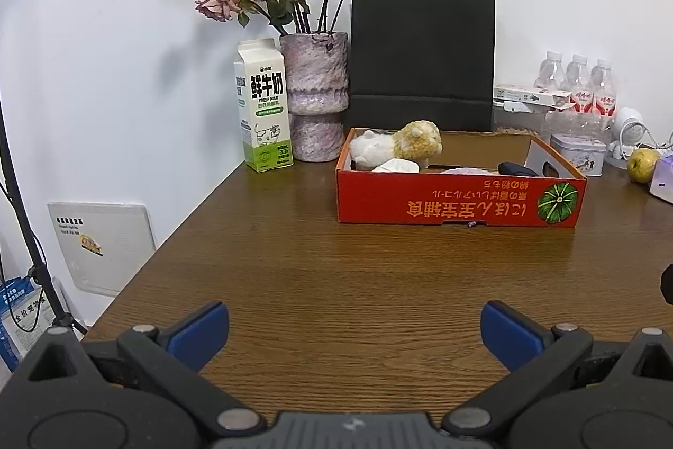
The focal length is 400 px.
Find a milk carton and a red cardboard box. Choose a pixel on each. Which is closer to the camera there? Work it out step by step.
Milk carton: at (262, 108), depth ~ 66.0 cm
Red cardboard box: at (457, 205), depth ~ 48.3 cm
Comparison: 48.3 < 66.0
Closer to the camera: red cardboard box
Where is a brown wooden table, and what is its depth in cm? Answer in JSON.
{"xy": [357, 277], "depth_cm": 40.2}
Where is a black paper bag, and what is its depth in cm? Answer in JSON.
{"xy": [423, 57], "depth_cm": 64.8}
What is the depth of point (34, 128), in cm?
89.8
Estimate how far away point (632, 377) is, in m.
0.061
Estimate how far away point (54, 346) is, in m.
0.072
